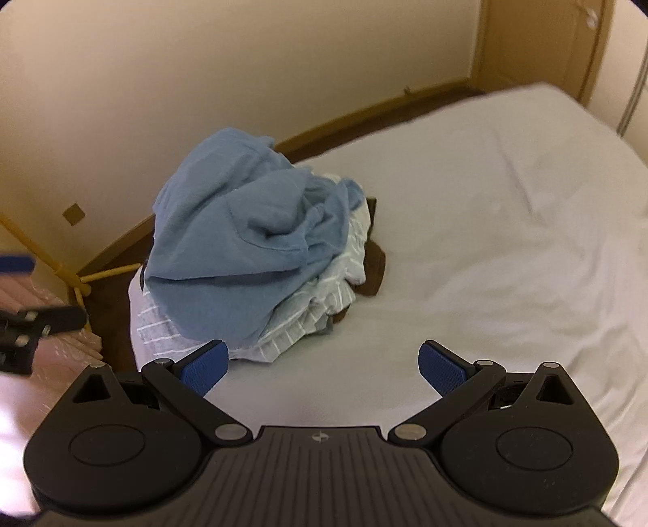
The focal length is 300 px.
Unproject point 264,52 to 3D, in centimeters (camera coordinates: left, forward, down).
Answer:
(25.9, 111.5, -104.3)

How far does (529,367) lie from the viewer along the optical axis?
34.7 cm

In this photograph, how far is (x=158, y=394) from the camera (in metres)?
0.071

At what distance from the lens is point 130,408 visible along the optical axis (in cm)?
5.7

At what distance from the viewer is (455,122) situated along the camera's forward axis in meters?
0.622

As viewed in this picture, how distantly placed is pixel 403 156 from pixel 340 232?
0.366m

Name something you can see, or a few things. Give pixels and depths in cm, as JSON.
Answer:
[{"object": "white bed", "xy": [506, 226], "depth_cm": 46.1}, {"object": "crumpled blue garment", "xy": [244, 238], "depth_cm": 25.9}]

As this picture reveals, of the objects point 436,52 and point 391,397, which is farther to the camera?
point 436,52

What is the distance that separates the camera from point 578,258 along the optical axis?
412 millimetres

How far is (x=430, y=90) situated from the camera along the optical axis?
74.56 inches

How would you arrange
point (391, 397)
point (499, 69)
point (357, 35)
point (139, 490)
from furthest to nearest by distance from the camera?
point (499, 69), point (357, 35), point (391, 397), point (139, 490)

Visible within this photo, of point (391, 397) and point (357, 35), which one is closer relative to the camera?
point (391, 397)

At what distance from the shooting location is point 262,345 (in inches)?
13.16

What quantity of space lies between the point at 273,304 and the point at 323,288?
0.218 ft

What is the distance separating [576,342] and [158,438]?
0.540 meters

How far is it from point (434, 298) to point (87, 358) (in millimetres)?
1097

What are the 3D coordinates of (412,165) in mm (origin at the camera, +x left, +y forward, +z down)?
(-187, 564, -224)

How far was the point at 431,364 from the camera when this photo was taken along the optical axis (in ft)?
0.392
